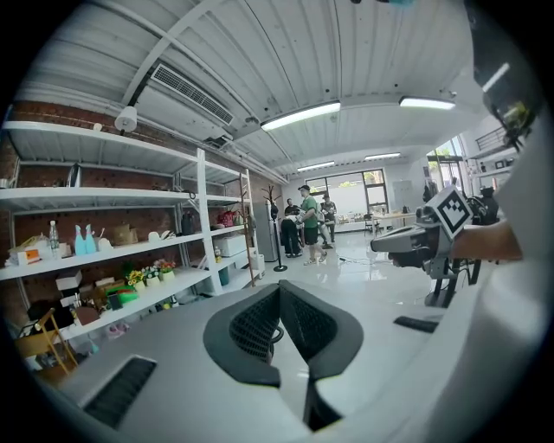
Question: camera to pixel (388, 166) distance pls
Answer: 444 cm.

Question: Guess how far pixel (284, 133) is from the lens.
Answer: 259 cm.

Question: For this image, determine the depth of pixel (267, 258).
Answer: 309 cm.

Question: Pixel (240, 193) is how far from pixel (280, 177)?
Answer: 215 cm.

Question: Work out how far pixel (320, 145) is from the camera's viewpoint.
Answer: 328 cm.

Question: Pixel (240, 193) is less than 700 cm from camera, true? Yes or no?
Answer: Yes.

